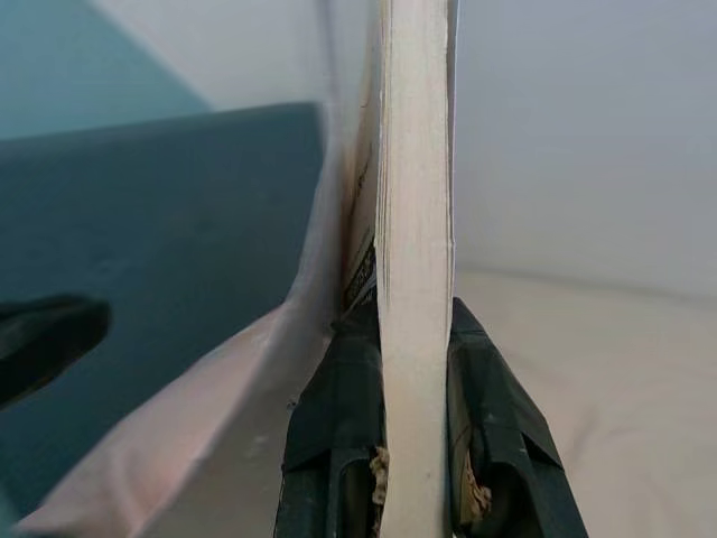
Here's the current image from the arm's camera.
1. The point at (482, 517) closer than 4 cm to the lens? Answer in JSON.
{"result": false}
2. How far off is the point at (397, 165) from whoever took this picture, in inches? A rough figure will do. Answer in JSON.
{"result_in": 3}
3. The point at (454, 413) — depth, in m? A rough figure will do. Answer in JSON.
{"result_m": 0.07}
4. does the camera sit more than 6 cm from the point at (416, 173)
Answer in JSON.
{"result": true}
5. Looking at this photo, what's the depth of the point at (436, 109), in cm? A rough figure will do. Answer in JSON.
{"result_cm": 8}
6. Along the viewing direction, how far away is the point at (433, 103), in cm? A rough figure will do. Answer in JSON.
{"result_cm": 8}
